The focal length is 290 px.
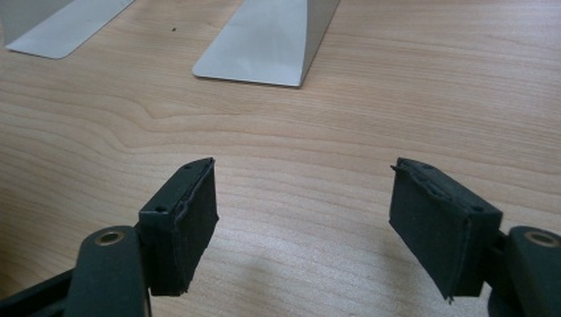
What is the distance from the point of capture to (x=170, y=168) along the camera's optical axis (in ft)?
0.52

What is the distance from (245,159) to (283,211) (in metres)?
0.04

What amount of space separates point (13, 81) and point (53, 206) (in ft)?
0.54

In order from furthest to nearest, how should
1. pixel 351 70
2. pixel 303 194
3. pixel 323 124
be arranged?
1. pixel 351 70
2. pixel 323 124
3. pixel 303 194

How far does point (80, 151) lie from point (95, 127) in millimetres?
19

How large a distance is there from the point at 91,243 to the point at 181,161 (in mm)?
99

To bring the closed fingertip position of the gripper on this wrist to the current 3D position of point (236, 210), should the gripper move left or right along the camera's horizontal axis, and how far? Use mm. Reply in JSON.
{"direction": "left", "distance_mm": 29}

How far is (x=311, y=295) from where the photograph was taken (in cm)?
11.0

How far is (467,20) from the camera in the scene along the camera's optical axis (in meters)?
0.18

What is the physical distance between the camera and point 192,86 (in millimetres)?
195

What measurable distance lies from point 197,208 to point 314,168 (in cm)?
7.5

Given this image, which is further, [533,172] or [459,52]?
[459,52]

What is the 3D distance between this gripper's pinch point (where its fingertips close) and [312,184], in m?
0.03

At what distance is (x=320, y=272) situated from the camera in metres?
0.11

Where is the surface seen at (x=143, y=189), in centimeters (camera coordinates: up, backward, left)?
(-1.6, -15.3, 7.2)

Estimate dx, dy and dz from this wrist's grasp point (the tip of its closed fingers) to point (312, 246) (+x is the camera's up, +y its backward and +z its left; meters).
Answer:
(-0.029, -0.008, -0.005)

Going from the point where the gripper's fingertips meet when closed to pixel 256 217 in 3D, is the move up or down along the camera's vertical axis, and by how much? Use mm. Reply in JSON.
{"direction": "down", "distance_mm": 19}

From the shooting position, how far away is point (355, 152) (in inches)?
5.63

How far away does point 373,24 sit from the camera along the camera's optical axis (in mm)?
200

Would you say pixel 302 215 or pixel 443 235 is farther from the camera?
pixel 302 215

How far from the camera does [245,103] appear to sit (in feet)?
0.58

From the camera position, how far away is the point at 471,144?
0.441ft

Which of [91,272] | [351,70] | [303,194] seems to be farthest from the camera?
[351,70]

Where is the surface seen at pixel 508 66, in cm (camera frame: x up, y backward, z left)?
(5.1, -15.6, -12.6)

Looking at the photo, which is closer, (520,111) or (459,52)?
(520,111)

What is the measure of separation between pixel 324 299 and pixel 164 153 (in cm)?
11.5

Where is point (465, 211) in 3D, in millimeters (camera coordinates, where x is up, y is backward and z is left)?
(-12, -65, -42)
